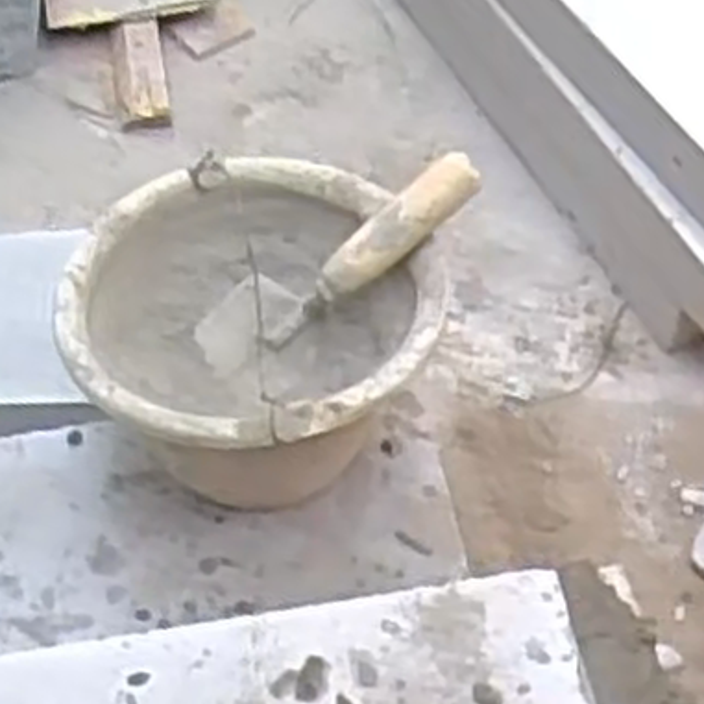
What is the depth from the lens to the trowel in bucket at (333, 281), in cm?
101.4
